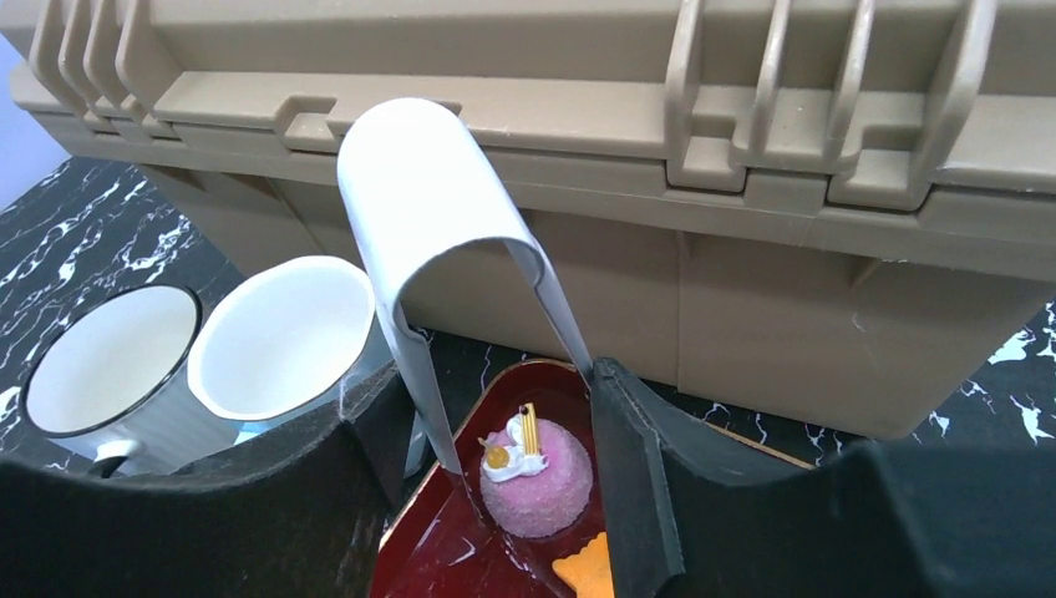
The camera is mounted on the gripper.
Counting pixel rows from the top of the image, which of the white mug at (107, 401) or the pink toy cake has the higher row index? -> the pink toy cake
When swapping the white mug and the pink toy cake, which object travels toward the left of the frame: the pink toy cake or the white mug? -> the pink toy cake
To guard the white mug against a sideways collision with the pink toy cake, on which side of the white mug should a bumper go, left or right? -> right
